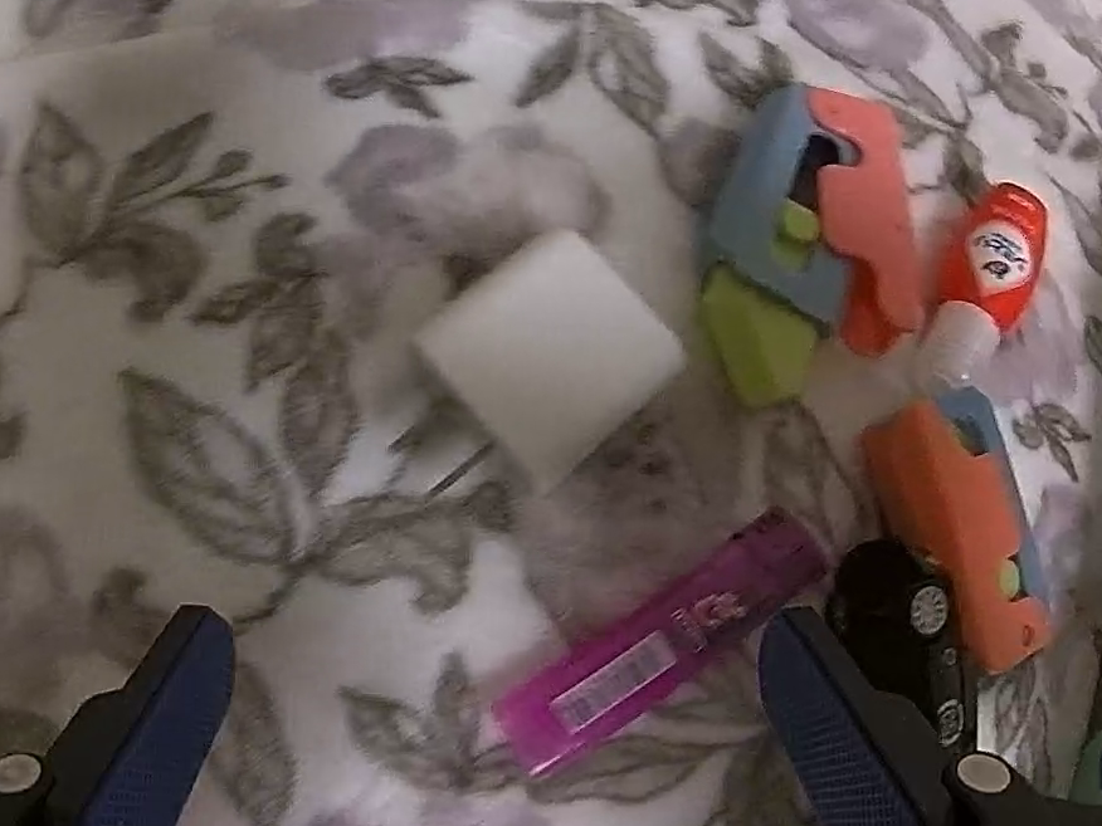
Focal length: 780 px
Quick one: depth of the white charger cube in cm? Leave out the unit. 15.1
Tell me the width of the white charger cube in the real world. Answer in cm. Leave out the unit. 4.2
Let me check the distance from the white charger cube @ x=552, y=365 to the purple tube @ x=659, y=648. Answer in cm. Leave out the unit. 6.3
